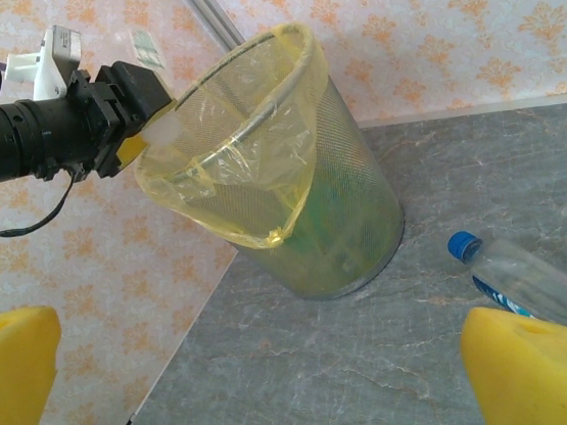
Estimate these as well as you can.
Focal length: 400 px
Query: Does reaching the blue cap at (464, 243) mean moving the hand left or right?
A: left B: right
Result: B: right
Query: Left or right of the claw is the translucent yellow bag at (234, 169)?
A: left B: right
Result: A: left
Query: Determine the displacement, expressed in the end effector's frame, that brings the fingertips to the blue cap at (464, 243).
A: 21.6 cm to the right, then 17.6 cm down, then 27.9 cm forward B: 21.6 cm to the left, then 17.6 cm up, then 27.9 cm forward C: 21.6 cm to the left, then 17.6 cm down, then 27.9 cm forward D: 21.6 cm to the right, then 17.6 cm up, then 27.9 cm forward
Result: A: 21.6 cm to the right, then 17.6 cm down, then 27.9 cm forward
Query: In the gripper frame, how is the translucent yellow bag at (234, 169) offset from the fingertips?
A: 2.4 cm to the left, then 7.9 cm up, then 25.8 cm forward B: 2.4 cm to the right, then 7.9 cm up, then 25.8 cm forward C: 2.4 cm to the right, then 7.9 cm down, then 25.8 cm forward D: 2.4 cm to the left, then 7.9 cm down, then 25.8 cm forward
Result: D: 2.4 cm to the left, then 7.9 cm down, then 25.8 cm forward
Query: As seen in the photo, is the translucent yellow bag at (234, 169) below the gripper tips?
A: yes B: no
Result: B: no
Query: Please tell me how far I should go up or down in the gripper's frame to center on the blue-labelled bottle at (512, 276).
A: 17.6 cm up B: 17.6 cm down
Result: B: 17.6 cm down
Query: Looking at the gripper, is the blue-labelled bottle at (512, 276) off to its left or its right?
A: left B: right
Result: B: right
